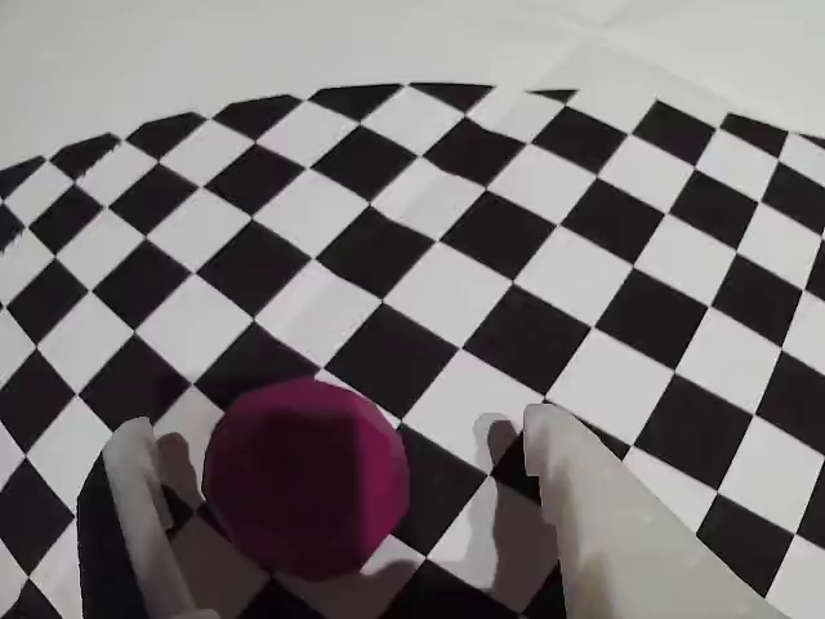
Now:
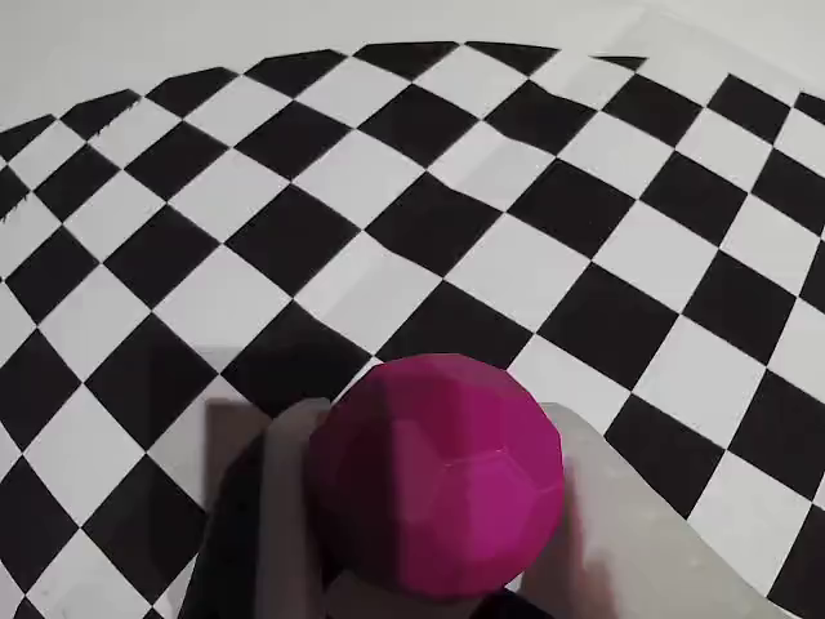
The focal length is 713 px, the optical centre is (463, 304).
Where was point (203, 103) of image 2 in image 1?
[175, 146]
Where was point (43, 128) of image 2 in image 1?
[34, 168]
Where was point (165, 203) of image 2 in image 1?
[144, 237]
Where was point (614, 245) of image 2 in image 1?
[534, 268]
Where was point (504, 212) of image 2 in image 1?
[437, 241]
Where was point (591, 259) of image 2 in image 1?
[512, 281]
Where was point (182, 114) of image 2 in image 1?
[158, 156]
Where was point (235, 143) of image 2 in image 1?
[204, 183]
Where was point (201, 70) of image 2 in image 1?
[175, 115]
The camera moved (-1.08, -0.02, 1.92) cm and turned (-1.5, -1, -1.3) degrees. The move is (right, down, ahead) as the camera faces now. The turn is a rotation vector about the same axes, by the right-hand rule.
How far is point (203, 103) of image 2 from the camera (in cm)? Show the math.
In image 1: (175, 146)
Lens distortion: too large to triangulate
Estimated depth: about 16.0 cm
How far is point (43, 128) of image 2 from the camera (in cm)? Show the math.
In image 1: (34, 168)
Lens distortion: too large to triangulate
Estimated depth: about 15.9 cm
